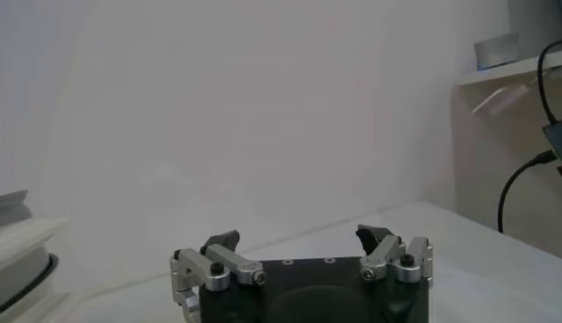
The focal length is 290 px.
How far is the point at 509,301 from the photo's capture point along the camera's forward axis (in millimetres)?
248

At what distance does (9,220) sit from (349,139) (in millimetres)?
468

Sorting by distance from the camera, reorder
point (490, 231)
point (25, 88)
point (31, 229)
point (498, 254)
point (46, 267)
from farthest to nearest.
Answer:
point (25, 88), point (490, 231), point (498, 254), point (46, 267), point (31, 229)

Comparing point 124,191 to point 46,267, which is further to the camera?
point 124,191

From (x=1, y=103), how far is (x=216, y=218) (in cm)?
39.7

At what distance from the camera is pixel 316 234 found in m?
0.541

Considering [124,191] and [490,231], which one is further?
[124,191]

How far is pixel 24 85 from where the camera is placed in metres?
0.465

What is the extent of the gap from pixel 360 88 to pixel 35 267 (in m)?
0.499

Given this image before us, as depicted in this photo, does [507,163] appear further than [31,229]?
Yes

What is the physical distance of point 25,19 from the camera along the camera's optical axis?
0.445 meters

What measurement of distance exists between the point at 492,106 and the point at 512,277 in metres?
0.329

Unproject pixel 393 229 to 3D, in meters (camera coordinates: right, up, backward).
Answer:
(0.182, -0.103, -0.475)

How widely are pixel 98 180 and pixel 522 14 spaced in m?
0.822

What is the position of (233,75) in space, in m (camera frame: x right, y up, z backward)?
(-0.086, 0.157, -0.493)

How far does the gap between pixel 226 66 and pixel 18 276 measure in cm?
38.6

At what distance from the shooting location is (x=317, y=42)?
0.497m

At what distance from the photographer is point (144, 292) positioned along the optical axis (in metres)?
0.488

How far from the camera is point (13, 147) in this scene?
1.606 ft

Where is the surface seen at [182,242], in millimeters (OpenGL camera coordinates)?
(-189, -141, -538)

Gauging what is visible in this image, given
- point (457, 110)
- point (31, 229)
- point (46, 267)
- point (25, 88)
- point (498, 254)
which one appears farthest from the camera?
point (457, 110)

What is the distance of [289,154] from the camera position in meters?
0.529

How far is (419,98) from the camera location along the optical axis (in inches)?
21.07
